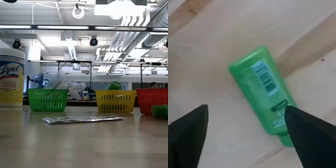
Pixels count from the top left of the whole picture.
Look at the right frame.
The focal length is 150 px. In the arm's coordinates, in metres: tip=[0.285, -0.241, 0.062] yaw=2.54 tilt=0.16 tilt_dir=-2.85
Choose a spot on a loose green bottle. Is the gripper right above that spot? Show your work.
Loose green bottle: pixel (265, 94)
Where the gripper would land: (237, 96)
Gap right in the picture ≈ 0.020 m
Gap up in the picture ≈ 0.008 m
Picture right, in the arm's axes = (cos(yaw), sin(yaw)) = (cos(2.54), sin(2.54)) = (-0.824, 0.566)
Picture up, in the arm's axes = (-sin(yaw), cos(yaw)) = (-0.566, -0.824)
Move = gap right · picture right + gap up · picture up = 0.020 · (-0.824, 0.566) + 0.008 · (-0.566, -0.824) = (-0.021, 0.005) m
New position = tip + move = (0.285, -0.241) + (-0.021, 0.005) = (0.264, -0.236) m
Distance to move = √((-0.021)² + 0.005²) = 0.022 m
Lined up (within 0.02 m)? 0.022 ≥ 0.02, so no
